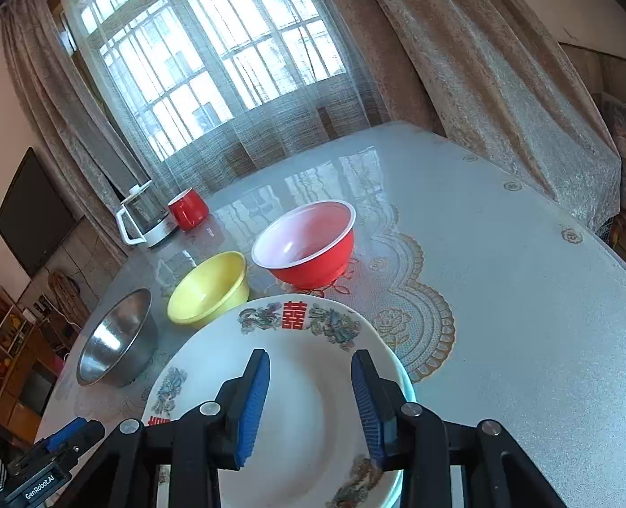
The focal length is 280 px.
Point (237, 497) closer than 60 millimetres to the lens? Yes or no? no
Let me know the depth of point (255, 502). 114 millimetres
Measure point (87, 382) to point (298, 222), straight line. 342 millimetres
Let me check the distance from point (237, 497) to point (497, 93). 988 millimetres
Can you tell if point (497, 93) is closer to the camera than point (298, 222)? Yes or no? no
how far away is point (406, 383) from point (524, 433) 94 millimetres
